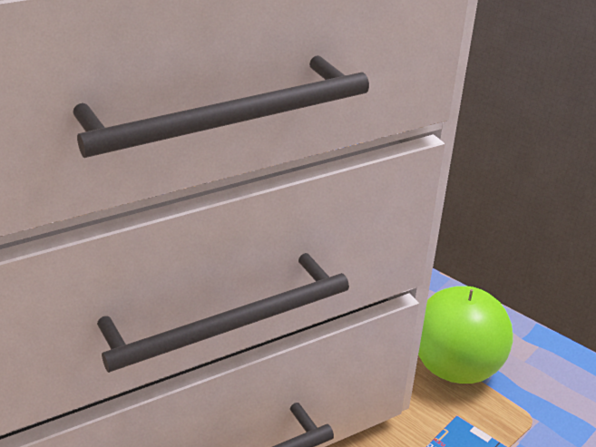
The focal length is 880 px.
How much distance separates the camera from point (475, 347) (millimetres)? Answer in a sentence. That's 689mm.
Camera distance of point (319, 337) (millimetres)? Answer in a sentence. I'd say 586mm.
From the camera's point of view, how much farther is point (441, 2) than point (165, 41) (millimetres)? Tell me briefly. 72mm more distance.
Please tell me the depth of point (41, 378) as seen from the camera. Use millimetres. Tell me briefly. Close to 482mm.
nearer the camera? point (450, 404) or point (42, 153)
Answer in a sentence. It's point (42, 153).
